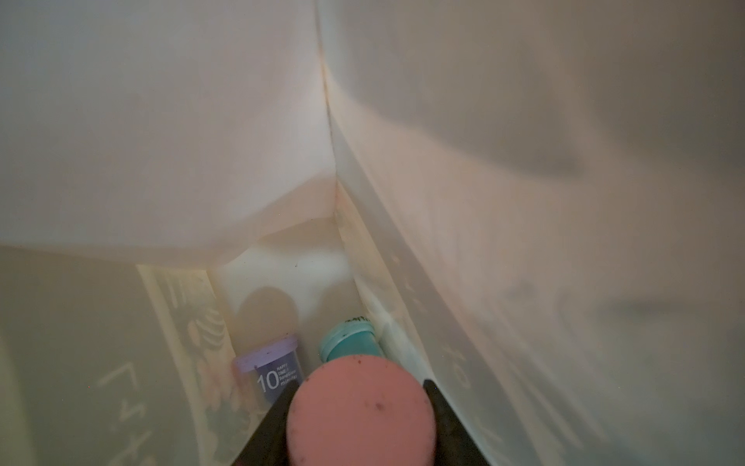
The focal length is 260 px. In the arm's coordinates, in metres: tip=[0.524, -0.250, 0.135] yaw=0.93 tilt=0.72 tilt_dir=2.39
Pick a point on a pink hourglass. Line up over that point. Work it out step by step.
Pink hourglass: pixel (361, 419)
Going straight down, the gripper lands at: (363, 389)
Gap right in the image ≈ -0.003 m
Gap up in the image ≈ -0.001 m
Image right, in the arm's axes = (cos(yaw), sin(yaw)) = (cos(0.93), sin(0.93)) = (0.598, 0.802)
Image up, in the arm's axes = (-sin(yaw), cos(yaw)) = (-0.802, 0.598)
Move = gap right × image right + gap up × image up = -0.003 × (0.598, 0.802) + (-0.001) × (-0.802, 0.598) = (-0.001, -0.003) m
Goal = tip + move = (0.524, -0.250) + (-0.001, -0.003) = (0.523, -0.253) m
Length of the move = √((-0.001)² + (-0.003)²) = 0.003 m
Lined up before moving (within 0.02 m)? 0.003 < 0.02, so yes
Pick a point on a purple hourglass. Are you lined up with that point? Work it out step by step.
Purple hourglass: pixel (274, 369)
Going straight down, the gripper lands at: (363, 389)
Gap right in the image ≈ -0.051 m
Gap up in the image ≈ -0.010 m (measured parallel to the ground, though from here the point appears above the landing spot)
Image right, in the arm's axes = (cos(yaw), sin(yaw)) = (cos(0.93), sin(0.93)) = (0.598, 0.802)
Image up, in the arm's axes = (-sin(yaw), cos(yaw)) = (-0.802, 0.598)
Move = gap right × image right + gap up × image up = -0.051 × (0.598, 0.802) + (-0.010) × (-0.802, 0.598) = (-0.022, -0.047) m
Goal = tip + move = (0.524, -0.250) + (-0.022, -0.047) = (0.502, -0.297) m
Length of the move = √((-0.022)² + (-0.047)²) = 0.052 m
Lined up (within 0.02 m)? 0.052 ≥ 0.02, so no
